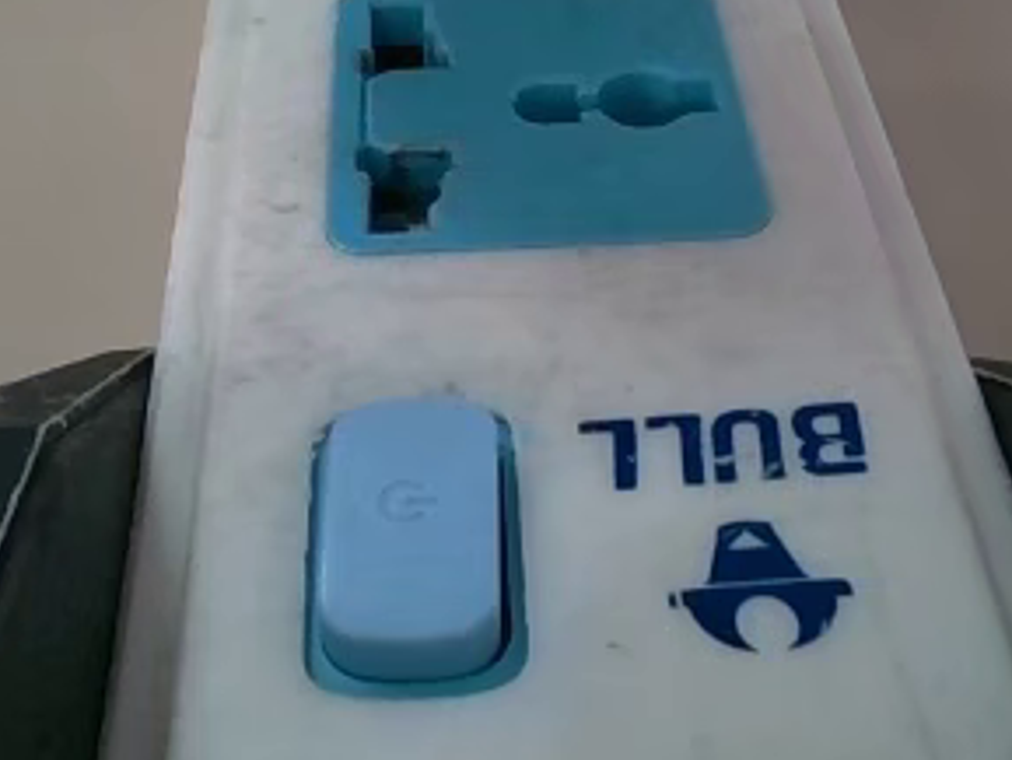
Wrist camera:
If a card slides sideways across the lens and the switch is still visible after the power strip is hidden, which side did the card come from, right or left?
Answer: Right.
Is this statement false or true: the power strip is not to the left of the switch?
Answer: True.
